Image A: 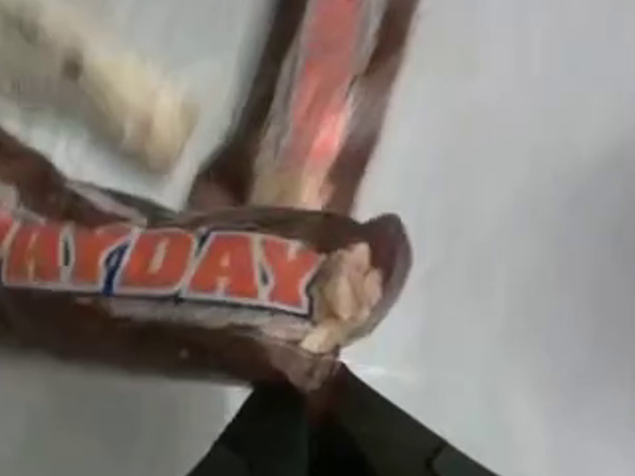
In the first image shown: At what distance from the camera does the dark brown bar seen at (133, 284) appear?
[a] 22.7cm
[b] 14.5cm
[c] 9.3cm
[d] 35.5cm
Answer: c
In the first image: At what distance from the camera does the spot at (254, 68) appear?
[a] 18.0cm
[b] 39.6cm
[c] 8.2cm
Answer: a
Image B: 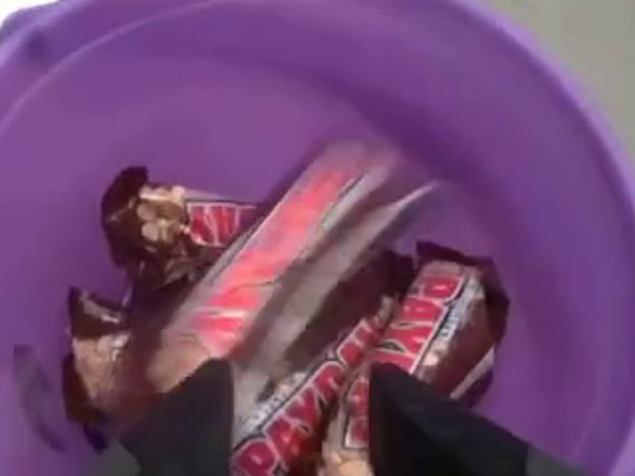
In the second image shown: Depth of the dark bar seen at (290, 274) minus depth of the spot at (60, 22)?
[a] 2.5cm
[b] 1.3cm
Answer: a
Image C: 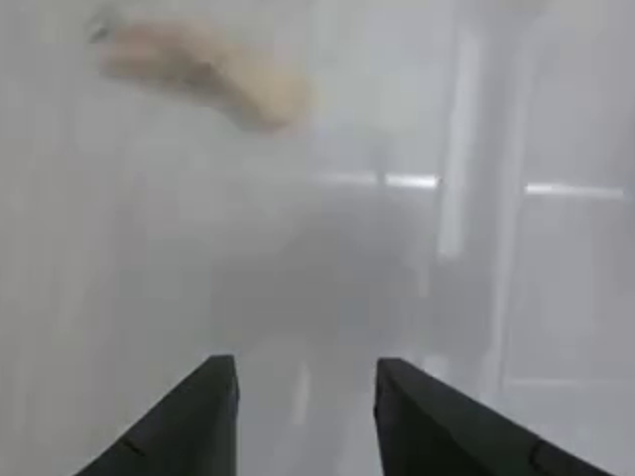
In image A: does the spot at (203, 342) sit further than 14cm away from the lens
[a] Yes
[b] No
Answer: b
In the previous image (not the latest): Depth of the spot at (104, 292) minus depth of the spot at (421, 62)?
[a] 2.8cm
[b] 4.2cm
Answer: a
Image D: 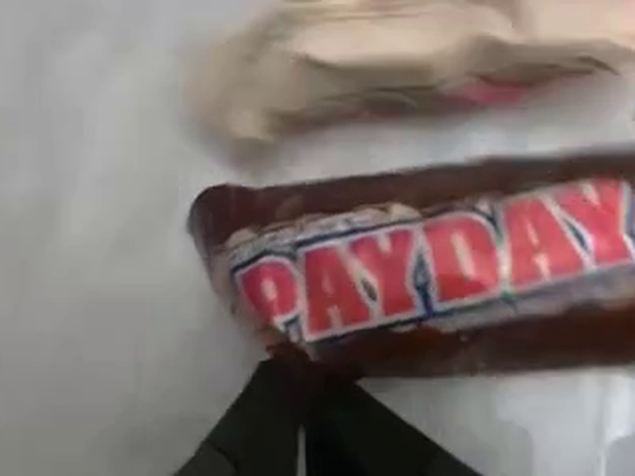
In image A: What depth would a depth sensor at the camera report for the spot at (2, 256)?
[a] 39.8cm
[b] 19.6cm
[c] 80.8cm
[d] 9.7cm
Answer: d
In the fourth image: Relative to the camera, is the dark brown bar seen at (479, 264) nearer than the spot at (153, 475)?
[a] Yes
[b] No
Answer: a
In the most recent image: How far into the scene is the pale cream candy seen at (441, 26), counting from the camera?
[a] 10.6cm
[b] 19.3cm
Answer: a
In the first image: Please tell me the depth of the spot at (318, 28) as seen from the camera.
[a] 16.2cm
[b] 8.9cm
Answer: a
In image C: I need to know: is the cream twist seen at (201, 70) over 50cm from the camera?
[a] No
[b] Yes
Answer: a
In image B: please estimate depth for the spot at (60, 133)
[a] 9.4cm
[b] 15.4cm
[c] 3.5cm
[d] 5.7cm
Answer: b
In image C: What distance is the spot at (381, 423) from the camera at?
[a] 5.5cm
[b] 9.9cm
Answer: b
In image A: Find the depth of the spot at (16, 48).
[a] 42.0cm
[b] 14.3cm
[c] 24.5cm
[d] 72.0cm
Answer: b
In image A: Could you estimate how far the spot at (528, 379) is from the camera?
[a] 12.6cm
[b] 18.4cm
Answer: b
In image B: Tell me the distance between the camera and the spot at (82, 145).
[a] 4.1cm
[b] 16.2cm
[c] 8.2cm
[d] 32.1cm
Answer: b
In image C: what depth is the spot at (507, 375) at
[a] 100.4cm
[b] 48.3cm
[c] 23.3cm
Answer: c
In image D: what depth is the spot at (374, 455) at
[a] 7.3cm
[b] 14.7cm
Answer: a
